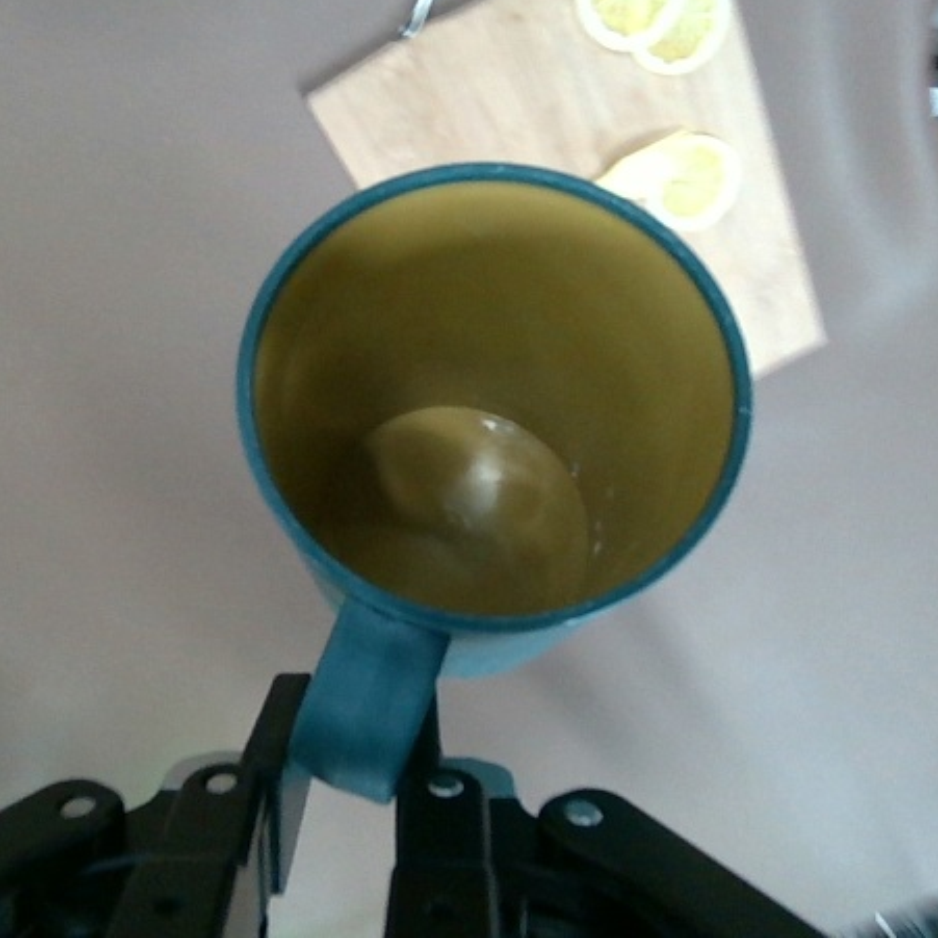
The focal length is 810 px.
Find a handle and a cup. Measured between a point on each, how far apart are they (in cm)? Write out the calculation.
Handle: pixel (371, 689), depth ≈ 12.1 cm
Cup: pixel (491, 377), depth ≈ 18.0 cm
Difference across the image ≈ 5.7 cm
Depth difference = 18.0 - 12.1 = 5.9 cm
Total distance = √(difference across the image² + depth difference²) = √(5.7² + 5.9²) = 8.2 cm
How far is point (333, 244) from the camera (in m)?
0.131
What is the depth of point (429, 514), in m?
0.197
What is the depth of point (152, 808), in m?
0.120
